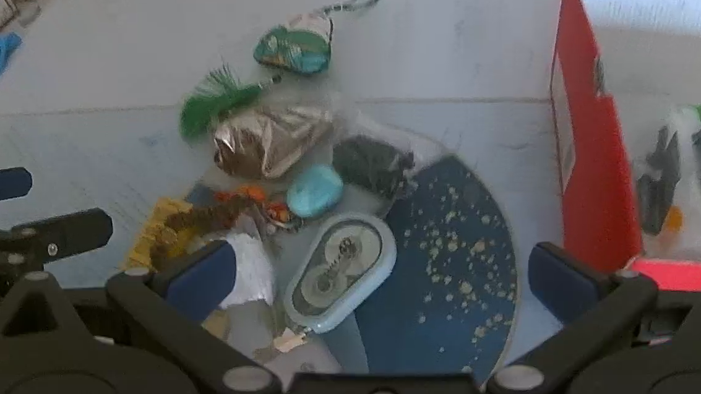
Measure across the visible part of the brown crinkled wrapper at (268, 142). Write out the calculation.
Real size ≈ 7.2 cm
Edge pixels: (215, 142), (317, 142)
Size in pixels = 317 - 215 = 102 px
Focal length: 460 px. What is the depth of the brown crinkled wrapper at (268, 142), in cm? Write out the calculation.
Distance = focal length · real size / size in pixels = 460 · 7.2 / 102 = 32.5 cm
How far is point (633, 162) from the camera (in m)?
0.30
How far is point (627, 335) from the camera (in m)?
0.07
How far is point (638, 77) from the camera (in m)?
0.33
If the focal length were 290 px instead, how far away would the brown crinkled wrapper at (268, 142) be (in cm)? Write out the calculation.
Distance = focal length · real size / size in pixels = 290 · 7.2 / 102 = 20.5 cm
